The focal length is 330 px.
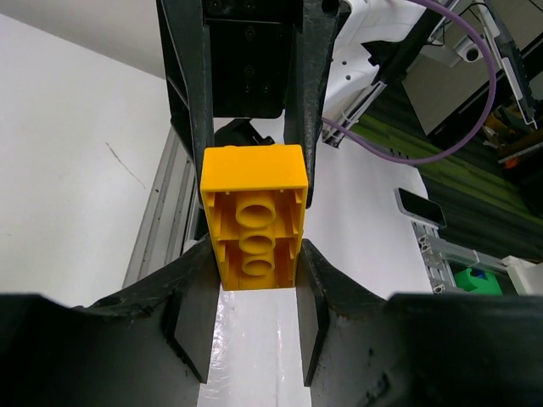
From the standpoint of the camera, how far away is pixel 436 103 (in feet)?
11.07

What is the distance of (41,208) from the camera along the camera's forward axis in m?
0.42

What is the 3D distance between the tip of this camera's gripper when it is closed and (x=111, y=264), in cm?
33.9

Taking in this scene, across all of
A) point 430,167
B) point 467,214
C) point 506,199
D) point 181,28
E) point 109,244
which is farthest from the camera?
point 506,199

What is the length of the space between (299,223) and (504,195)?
4.22 metres

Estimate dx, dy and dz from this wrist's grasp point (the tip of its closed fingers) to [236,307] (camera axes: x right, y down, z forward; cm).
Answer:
(-4.3, 12.3, 31.1)

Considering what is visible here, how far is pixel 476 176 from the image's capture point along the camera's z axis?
3461mm

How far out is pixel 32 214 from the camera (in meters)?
0.41

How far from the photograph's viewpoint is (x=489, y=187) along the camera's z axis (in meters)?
3.46

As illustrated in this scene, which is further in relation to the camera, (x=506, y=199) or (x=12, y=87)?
(x=506, y=199)

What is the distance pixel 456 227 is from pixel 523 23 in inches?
67.73

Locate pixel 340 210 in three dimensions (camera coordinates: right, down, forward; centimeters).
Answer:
(14.2, 0.9, 68.4)

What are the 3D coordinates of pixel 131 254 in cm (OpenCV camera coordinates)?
(-18.6, 6.4, 44.1)

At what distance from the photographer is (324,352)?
2.79 inches

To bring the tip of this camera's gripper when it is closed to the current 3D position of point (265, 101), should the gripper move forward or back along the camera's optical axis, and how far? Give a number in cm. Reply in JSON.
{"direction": "forward", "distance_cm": 3.5}

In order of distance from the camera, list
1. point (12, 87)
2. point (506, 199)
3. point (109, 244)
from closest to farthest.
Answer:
point (109, 244)
point (12, 87)
point (506, 199)

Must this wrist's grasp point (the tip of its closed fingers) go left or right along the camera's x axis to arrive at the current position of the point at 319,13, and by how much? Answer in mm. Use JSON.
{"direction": "right", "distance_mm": 25}

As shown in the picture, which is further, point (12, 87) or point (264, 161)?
point (12, 87)

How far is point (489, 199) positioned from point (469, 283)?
310.1 cm

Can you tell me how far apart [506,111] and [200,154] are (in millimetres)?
4985

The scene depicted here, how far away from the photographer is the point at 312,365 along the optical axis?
87 millimetres

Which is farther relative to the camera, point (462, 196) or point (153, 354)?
point (462, 196)

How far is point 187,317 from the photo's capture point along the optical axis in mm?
91

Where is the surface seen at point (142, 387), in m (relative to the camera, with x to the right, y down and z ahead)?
(-0.026, 0.036, 0.066)

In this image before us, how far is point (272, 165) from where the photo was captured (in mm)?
103

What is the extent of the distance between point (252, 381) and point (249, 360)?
25mm

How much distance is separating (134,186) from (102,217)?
0.07 metres
